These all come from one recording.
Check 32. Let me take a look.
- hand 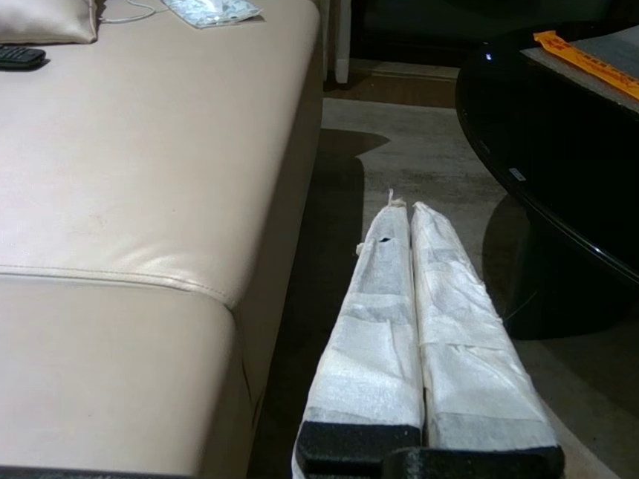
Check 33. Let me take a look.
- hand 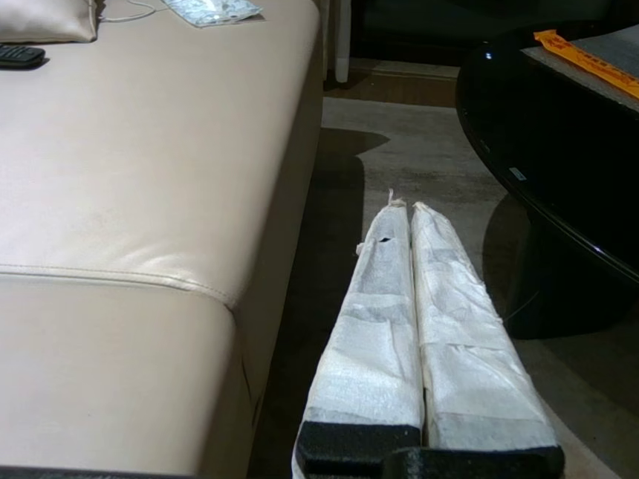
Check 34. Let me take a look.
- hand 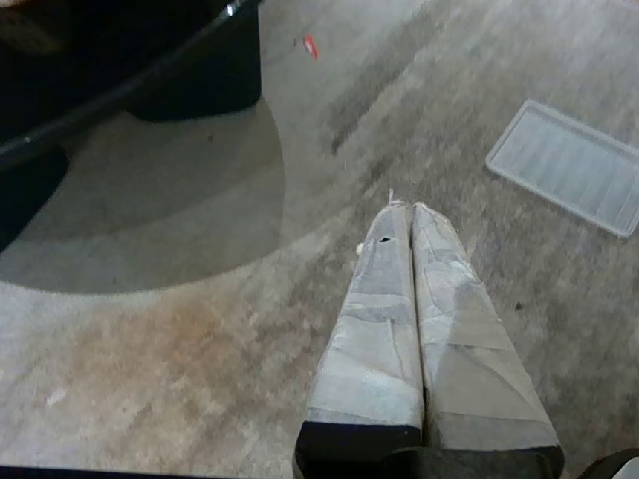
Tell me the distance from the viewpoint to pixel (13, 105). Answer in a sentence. Relative to the camera, pixel (13, 105) sits at a depth of 385mm.
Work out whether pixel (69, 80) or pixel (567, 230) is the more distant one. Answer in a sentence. Of the two, pixel (69, 80) and pixel (567, 230), the farther is pixel (567, 230).
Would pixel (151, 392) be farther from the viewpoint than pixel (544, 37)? no
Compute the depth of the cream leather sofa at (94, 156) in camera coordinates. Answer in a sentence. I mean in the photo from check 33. The scene depth at the cream leather sofa at (94, 156) is 570mm.
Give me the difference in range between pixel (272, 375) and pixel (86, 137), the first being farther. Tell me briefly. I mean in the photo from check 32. Pixel (272, 375) is farther from the camera than pixel (86, 137) by 259mm.
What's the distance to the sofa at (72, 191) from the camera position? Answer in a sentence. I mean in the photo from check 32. Seen from the camera, the sofa at (72, 191) lies at a depth of 528mm.
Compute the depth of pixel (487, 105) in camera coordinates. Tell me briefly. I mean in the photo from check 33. Pixel (487, 105) has a depth from the camera of 691mm.
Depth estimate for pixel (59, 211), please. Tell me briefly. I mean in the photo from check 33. The distance between the lens and pixel (59, 211) is 504mm.
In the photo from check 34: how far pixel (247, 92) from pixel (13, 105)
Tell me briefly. The distance from pixel (247, 92) to pixel (13, 105) is 560mm.
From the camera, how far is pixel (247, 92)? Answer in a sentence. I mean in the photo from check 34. From where the picture was taken, pixel (247, 92) is about 909mm away.
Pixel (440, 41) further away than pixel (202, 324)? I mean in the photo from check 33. yes
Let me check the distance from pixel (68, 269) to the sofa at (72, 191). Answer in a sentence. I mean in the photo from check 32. The vector from pixel (68, 269) to the sofa at (72, 191) has a length of 115mm.
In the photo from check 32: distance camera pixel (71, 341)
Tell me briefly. Pixel (71, 341) has a depth from the camera of 390mm.
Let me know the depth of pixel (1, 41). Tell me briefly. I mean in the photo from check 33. Pixel (1, 41) appears at a camera distance of 776mm.
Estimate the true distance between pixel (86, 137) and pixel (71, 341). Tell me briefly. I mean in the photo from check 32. Pixel (86, 137) and pixel (71, 341) sit about 302mm from each other.
